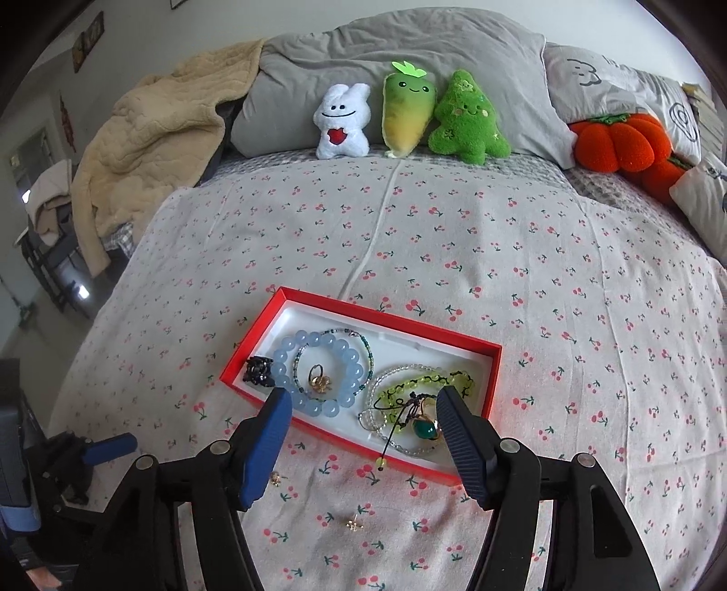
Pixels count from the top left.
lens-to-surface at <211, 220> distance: 16.7 inches
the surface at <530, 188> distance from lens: 12.6 inches
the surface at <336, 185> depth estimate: 14.6 inches
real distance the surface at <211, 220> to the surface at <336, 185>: 9.4 inches
